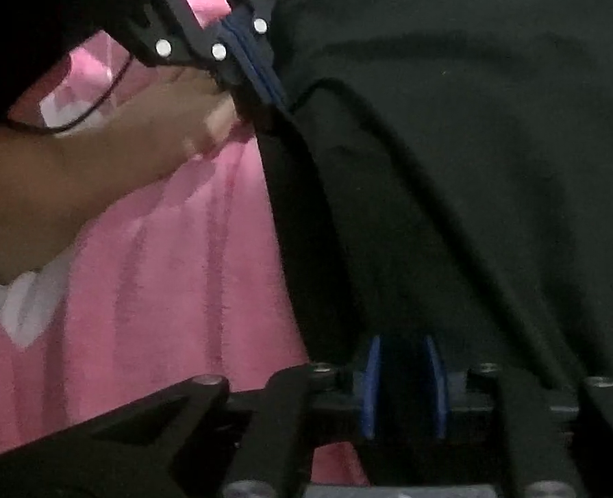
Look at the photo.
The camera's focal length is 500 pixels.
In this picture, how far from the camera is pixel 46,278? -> ~9.0 inches
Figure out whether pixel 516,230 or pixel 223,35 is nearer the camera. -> Pixel 516,230
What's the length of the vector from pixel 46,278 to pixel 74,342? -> ~2.4 inches
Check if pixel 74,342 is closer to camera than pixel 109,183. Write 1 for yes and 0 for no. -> 1
